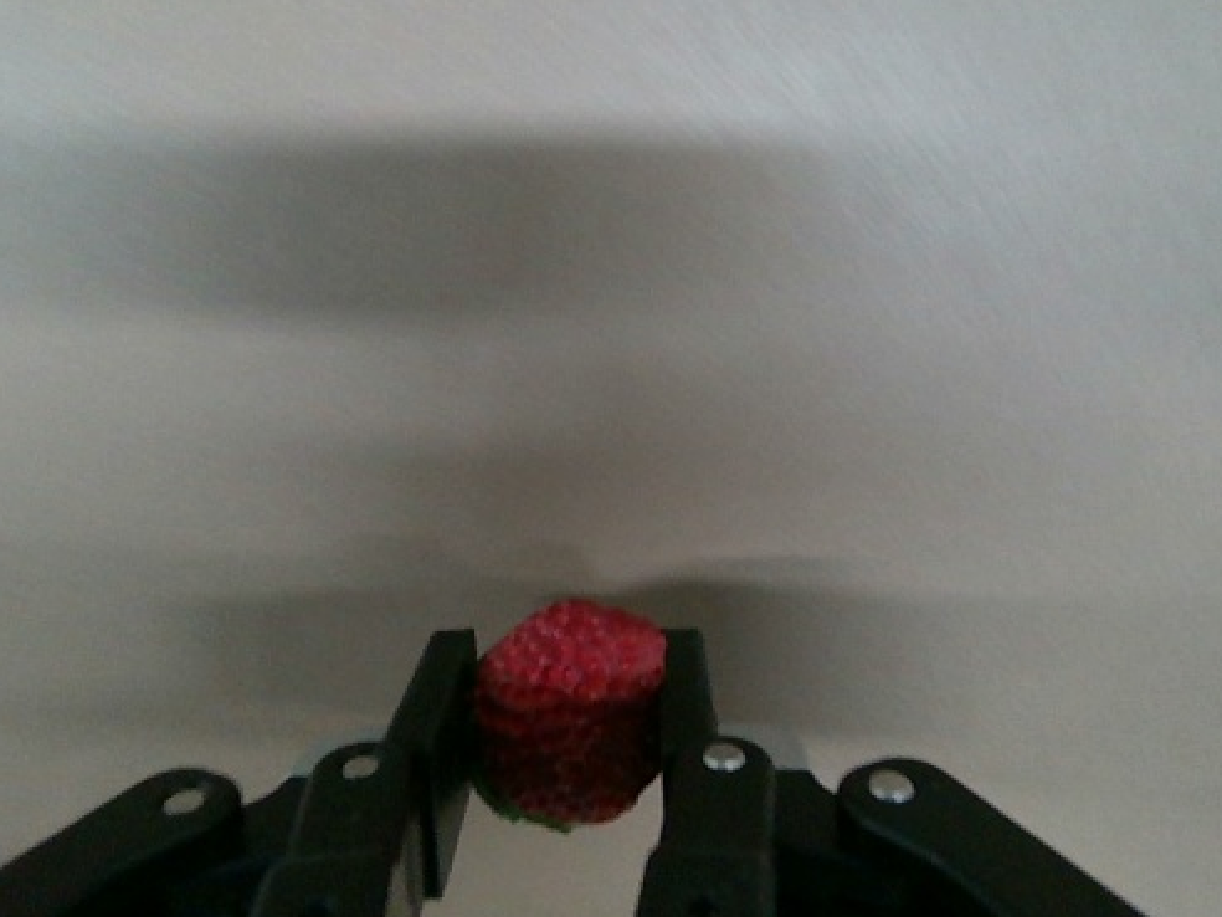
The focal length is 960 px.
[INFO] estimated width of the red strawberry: 1 in.
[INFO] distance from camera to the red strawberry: 5 in.
